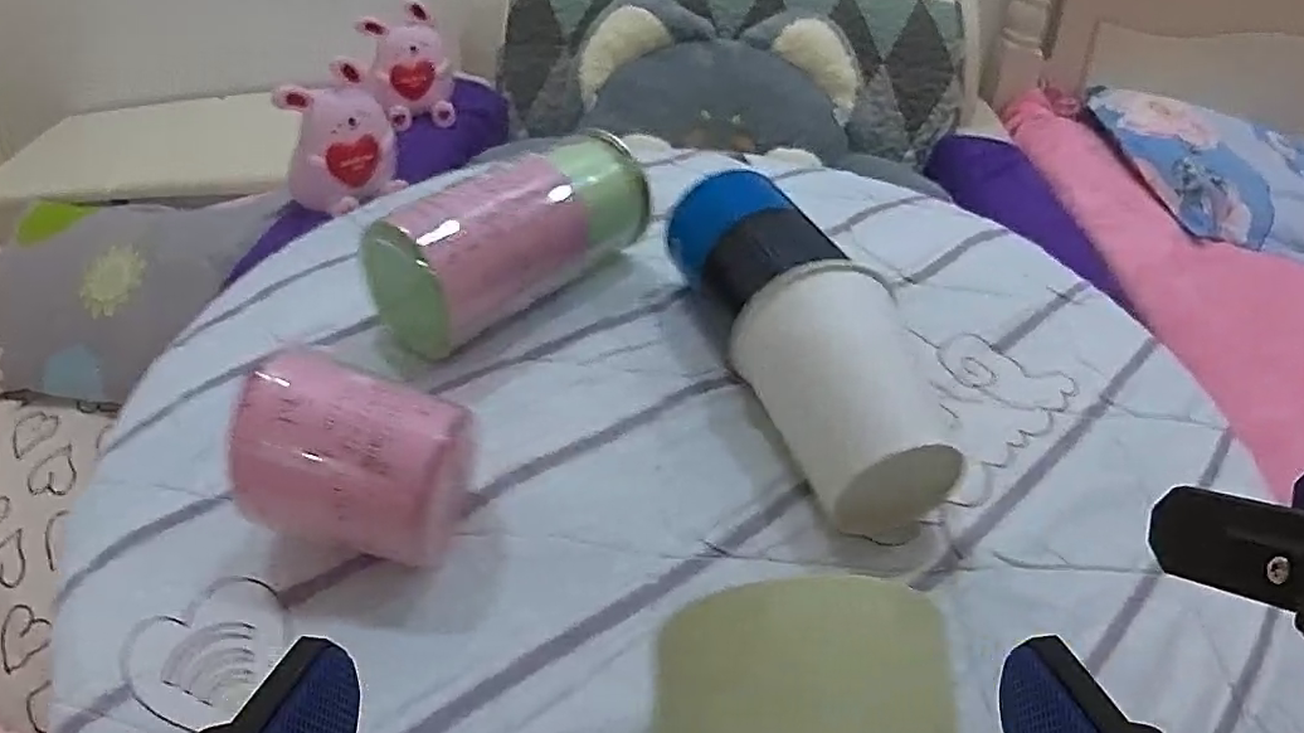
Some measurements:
Query: Using only one horizontal arrow key, which one, left or right, walks a crosshair from the blue cap seen at x=723, y=215 onto the pink-and-green canister?
Result: Left
Query: Which way do you tap the blue cap seen at x=723, y=215, left or right in this view, to open the gap between it and the pink cup?
Result: Right
Query: Were the two exactly the same model, which would appear tinier in this gripper's view, the pink cup or the blue cap seen at x=723, y=215?
Result: The blue cap
Query: In photo terms, if a rope tied to the pink cup is pulled rightwards, does the pink cup move toward the centre or away from the centre?
Result: Toward the centre
Query: If you rotated this photo by 180 degrees, would the pink cup be the lower of the two, compared with the pink-and-green canister?
Result: No
Query: Would the blue cap seen at x=723, y=215 need a longer hook than the pink cup to pull it in to the camera?
Result: Yes
